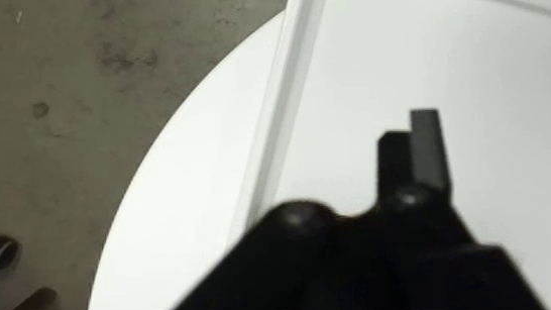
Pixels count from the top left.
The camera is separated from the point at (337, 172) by 653 millimeters.
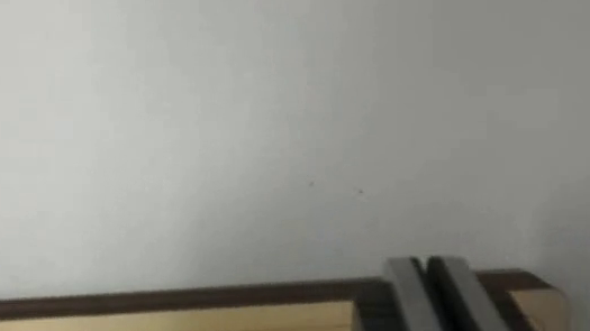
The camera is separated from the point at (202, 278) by 252 millimeters.
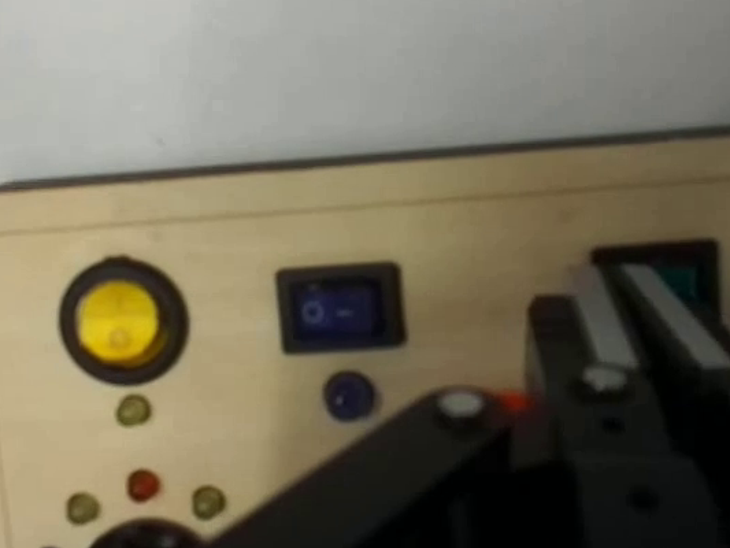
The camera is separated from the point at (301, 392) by 173 millimeters.
